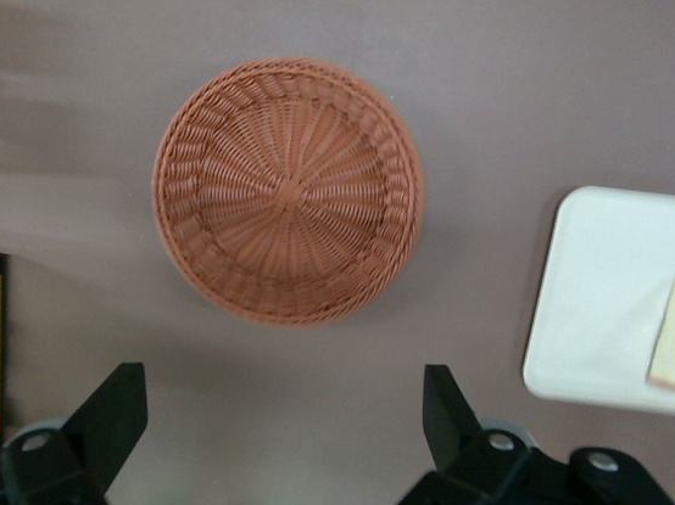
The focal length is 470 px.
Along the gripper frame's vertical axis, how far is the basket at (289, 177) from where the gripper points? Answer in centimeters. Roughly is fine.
Go 4 cm up.
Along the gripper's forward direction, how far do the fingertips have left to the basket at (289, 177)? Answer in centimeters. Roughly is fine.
Around 39 cm forward.
